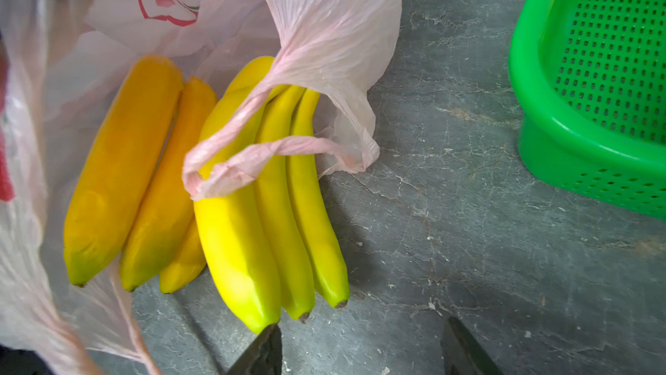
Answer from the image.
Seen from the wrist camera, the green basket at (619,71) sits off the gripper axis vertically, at 8 centimetres up.
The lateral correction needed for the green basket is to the right.
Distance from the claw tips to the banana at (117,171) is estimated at 20 centimetres.
